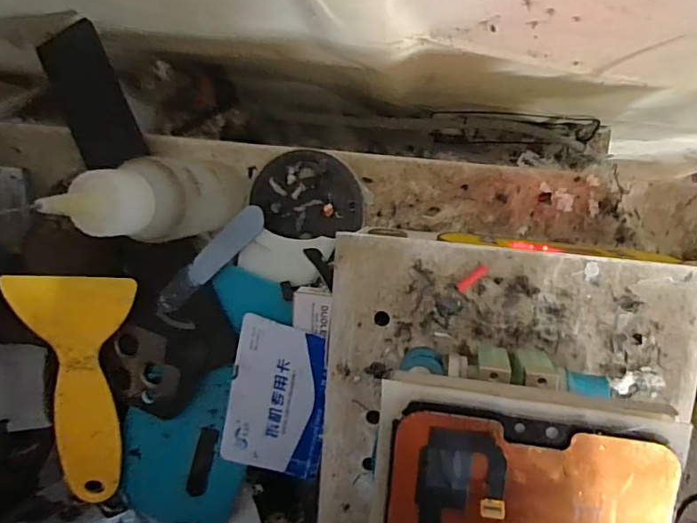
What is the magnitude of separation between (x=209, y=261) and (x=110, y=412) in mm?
99

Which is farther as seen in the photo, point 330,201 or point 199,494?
point 199,494

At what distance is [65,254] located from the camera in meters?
0.26

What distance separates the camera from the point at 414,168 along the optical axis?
0.25 meters

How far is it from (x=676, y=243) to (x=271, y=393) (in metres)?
0.22

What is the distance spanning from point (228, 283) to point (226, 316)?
1.7 cm

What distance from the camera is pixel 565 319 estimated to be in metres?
0.17

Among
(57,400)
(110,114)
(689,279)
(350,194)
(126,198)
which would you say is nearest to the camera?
(689,279)

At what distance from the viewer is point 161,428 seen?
11.42 inches

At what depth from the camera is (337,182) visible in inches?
9.95

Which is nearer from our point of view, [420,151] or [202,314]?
[202,314]

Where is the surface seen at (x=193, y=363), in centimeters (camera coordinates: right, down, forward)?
(-7.9, 5.3, 27.2)

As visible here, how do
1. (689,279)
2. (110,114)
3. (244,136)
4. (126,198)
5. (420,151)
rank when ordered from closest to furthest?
(689,279) < (126,198) < (110,114) < (244,136) < (420,151)

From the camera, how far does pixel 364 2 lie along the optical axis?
197mm

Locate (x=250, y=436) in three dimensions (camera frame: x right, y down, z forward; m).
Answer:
(-0.050, 0.093, 0.274)

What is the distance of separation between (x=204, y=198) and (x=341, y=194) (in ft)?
0.22

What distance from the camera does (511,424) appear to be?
126mm

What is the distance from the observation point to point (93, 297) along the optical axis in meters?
0.25

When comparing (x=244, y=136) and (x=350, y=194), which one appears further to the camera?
(x=244, y=136)

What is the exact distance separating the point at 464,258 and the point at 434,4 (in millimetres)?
110

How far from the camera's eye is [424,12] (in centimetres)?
21.5

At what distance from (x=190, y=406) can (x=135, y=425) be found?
1.43 inches

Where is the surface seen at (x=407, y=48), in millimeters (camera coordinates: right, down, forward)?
(31, -108, 251)
